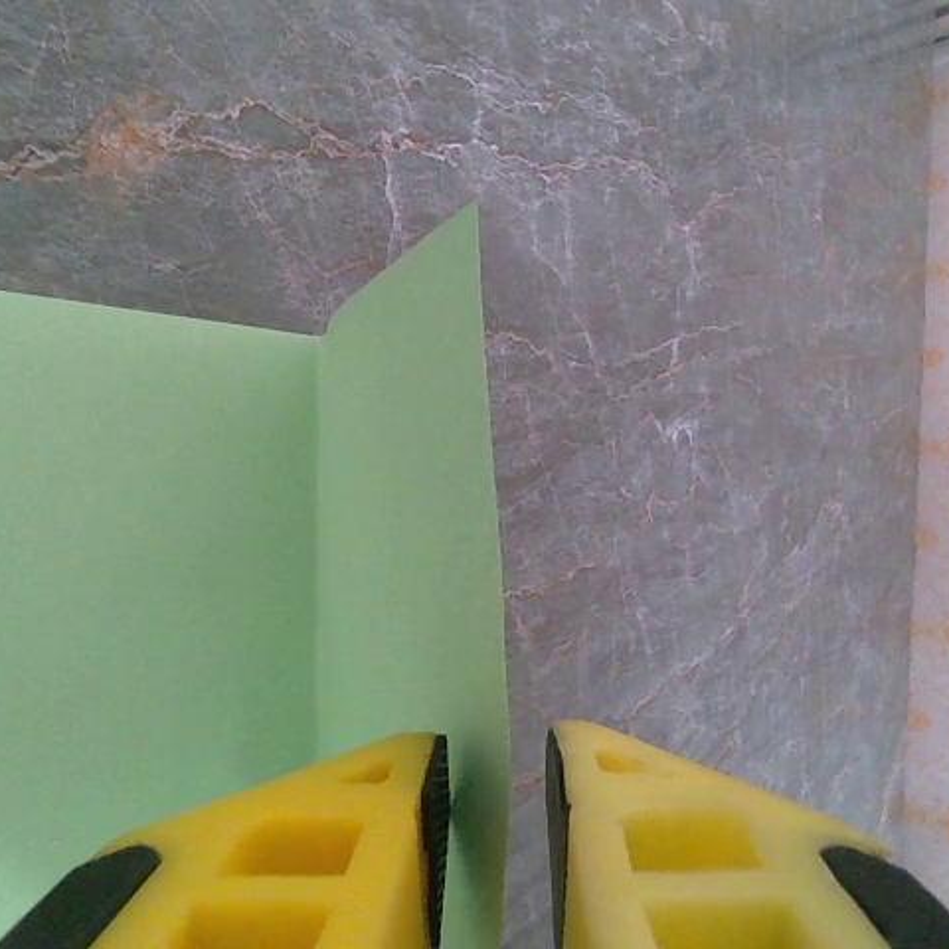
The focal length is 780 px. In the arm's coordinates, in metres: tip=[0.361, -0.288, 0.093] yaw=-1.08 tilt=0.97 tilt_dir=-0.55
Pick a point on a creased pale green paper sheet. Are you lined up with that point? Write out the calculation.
Creased pale green paper sheet: at (176, 562)
Spot straight below the gripper: (486, 761)
Gap right in the picture ≈ -0.004 m
Gap up in the picture ≈ 0.020 m
Picture right, in the arm's axes = (cos(yaw), sin(yaw)) = (cos(-1.08), sin(-1.08)) = (0.471, -0.882)
Picture up, in the arm's axes = (-sin(yaw), cos(yaw)) = (0.882, 0.471)
Move = gap right * picture right + gap up * picture up = -0.004 * (0.471, -0.882) + 0.020 * (0.882, 0.471) = (0.016, 0.013) m
Target = tip + move = (0.361, -0.288) + (0.016, 0.013) = (0.377, -0.275) m
Distance to move = sqrt(0.016^2 + 0.013^2) = 0.021 m
Lined up (within 0.02 m)? 0.021 >= 0.02, so no
